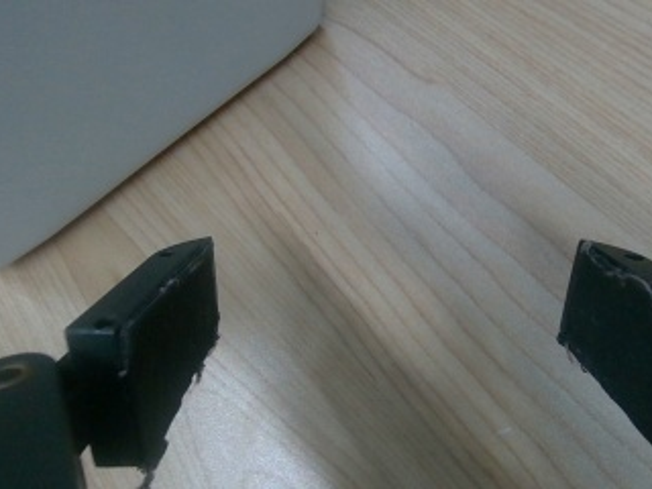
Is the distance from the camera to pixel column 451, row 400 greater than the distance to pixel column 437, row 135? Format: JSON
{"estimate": false}
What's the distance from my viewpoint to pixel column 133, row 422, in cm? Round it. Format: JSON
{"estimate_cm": 7}
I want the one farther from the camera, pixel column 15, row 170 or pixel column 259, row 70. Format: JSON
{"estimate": "pixel column 259, row 70"}
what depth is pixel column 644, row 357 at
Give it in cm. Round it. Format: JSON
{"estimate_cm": 7}
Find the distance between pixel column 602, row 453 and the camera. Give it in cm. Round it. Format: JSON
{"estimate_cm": 11}
